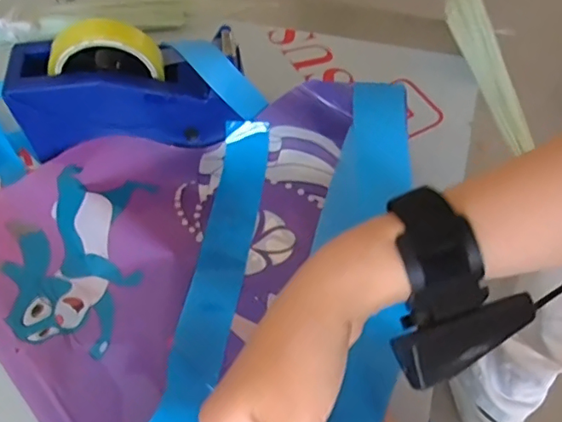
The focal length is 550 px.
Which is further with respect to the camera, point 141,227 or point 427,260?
point 141,227

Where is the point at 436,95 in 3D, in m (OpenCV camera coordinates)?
(0.162, -0.120, 0.568)

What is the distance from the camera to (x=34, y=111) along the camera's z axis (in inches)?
18.44

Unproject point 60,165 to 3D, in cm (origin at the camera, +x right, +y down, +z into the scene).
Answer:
(-21.4, -4.4, 52.9)

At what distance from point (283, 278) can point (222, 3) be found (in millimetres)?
361

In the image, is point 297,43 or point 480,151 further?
point 480,151

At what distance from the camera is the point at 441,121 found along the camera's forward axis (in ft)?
1.773

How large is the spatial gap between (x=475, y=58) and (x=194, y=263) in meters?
0.351

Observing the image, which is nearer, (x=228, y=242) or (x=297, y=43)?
(x=228, y=242)

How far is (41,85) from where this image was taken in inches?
18.06

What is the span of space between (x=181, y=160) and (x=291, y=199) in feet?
0.363

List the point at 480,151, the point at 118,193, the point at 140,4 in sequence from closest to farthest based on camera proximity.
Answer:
the point at 118,193 → the point at 140,4 → the point at 480,151

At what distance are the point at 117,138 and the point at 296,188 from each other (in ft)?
0.567

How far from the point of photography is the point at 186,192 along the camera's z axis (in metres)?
0.491

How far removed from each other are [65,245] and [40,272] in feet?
0.098

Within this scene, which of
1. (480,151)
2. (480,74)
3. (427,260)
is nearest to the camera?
(427,260)

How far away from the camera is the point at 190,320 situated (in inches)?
16.41

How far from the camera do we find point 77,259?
0.466 meters

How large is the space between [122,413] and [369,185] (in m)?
0.253

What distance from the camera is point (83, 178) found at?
48.7 centimetres

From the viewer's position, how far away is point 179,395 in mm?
386

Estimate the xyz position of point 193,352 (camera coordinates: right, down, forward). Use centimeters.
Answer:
(-6.4, 10.4, 40.1)

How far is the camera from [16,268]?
1.544ft
